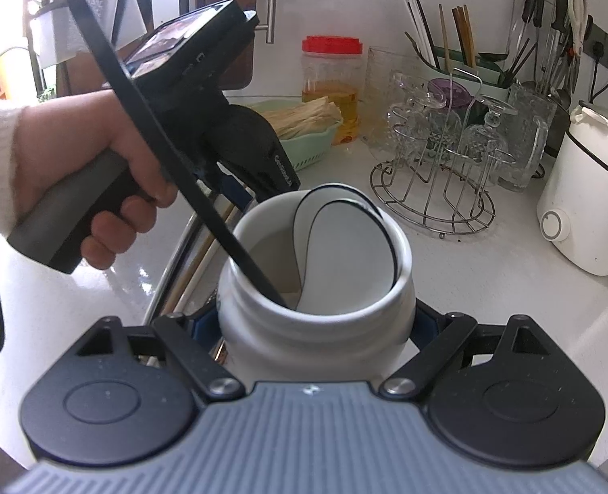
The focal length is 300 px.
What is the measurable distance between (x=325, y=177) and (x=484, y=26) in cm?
42.4

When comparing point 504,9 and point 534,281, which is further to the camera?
point 504,9

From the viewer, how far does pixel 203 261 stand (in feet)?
0.845

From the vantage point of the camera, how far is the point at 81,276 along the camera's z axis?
23.5cm

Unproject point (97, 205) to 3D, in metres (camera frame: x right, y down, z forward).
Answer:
(-0.105, -0.019, 0.123)

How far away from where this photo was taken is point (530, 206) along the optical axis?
0.345m

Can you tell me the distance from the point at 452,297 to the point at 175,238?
26.9cm

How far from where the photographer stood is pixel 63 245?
0.114 meters

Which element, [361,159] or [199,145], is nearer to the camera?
[199,145]

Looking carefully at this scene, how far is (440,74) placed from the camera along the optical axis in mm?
337

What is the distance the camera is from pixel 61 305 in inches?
8.18

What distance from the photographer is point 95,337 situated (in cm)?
7.0

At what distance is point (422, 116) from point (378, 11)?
0.806ft

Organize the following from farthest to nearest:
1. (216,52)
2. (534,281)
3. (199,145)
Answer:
(534,281) > (199,145) > (216,52)

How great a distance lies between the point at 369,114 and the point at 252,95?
21.6cm

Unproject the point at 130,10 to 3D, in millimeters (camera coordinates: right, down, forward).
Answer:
(-239, -311, 251)

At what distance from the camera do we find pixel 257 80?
1.525ft
